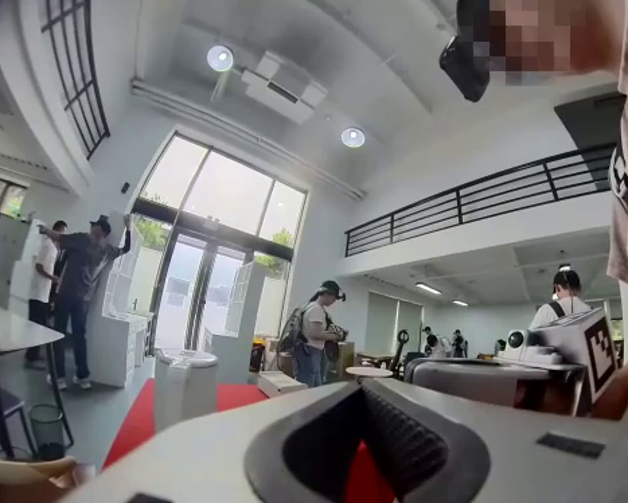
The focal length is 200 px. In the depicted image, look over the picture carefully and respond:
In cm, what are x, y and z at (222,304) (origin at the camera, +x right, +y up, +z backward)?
(-159.7, -87.1, -335.9)

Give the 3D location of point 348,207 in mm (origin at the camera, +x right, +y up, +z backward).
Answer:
(821, 1066, -4853)

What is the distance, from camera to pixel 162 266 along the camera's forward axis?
3020 millimetres

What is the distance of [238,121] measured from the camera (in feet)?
11.53

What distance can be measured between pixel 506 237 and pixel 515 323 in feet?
11.02

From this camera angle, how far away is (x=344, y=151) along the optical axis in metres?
4.55

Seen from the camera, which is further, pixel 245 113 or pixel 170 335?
pixel 245 113

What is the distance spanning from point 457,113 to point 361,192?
2.61 meters

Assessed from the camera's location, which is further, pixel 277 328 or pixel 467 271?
pixel 277 328

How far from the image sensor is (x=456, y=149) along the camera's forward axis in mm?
2887

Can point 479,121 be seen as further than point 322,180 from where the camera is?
No

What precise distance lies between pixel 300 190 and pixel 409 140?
8.245ft

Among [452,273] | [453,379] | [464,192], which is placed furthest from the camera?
[452,273]

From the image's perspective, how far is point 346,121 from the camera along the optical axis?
3.90 meters

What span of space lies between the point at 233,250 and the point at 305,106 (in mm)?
2832

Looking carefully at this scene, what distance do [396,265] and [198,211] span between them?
3562 millimetres

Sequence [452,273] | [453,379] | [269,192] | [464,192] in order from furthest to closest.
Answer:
[269,192], [452,273], [464,192], [453,379]

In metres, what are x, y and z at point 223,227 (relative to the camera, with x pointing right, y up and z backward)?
(-1.601, 0.439, -3.599)

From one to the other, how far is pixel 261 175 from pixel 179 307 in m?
2.89

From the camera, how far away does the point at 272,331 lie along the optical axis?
3609mm

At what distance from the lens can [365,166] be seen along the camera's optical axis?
15.549ft

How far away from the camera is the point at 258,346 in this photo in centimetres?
318.7

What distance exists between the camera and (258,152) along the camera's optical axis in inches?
155.82
